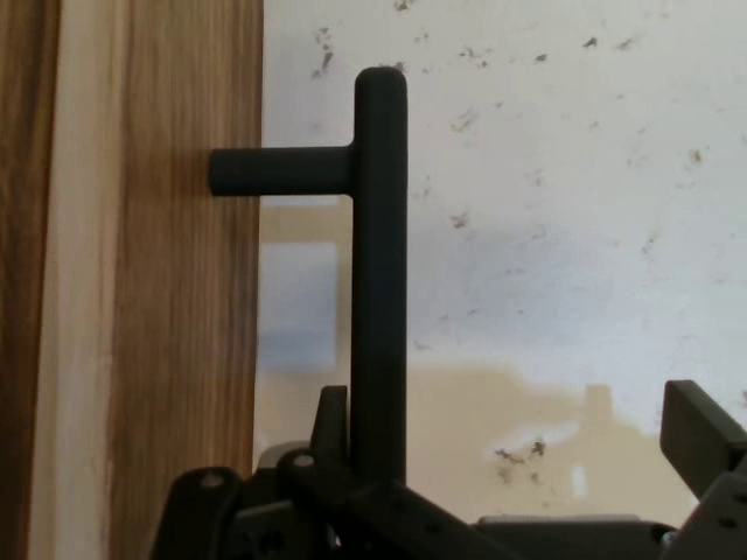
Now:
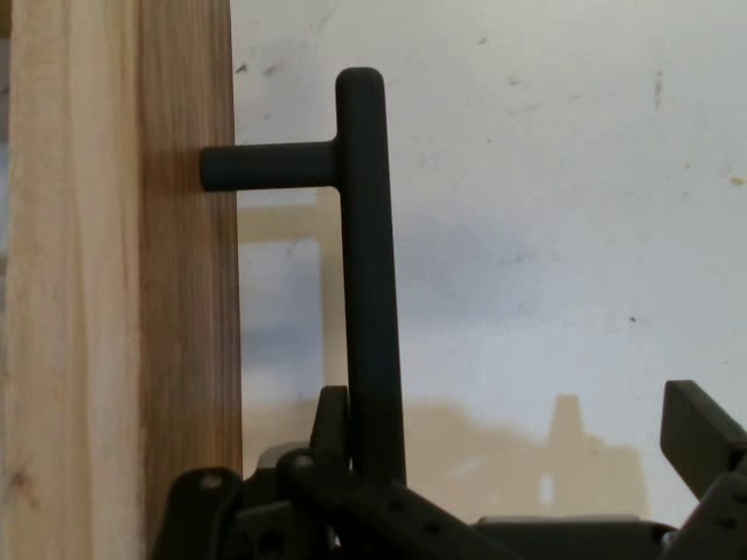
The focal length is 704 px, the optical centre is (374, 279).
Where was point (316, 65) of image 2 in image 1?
[680, 40]
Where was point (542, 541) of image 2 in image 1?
on the gripper
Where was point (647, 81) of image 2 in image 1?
out of view
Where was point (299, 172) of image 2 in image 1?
moved
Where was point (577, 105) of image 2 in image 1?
out of view
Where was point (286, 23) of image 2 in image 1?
out of view
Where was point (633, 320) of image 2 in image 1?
out of view
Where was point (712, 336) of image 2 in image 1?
out of view
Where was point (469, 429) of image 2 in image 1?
out of view
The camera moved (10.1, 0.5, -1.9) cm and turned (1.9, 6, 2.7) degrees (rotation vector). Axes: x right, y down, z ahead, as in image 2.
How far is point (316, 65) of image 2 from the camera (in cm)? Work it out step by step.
In image 1: (680, 40)
Lens distortion: small
Without the rotation = (680, 40) rotated by (-1.9, -6, -2.7) degrees = (583, 62)
Shift in x = 583 - 316 = 267 px
Pixels from centre = 583 - 374 = 209 px
Depth = (focal length * move right - pixels from centre * move ahead) / shift = (704 * 10.1 - 209 * (-1.9)) / 267 = (7110.4 - (-397.1)) / 267 = 7507.5 / 267 = 28.1 cm
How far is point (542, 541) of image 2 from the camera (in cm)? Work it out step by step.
In image 1: it moves with the camera, so can't triangulate
Depth by eye ~ 10.6 cm
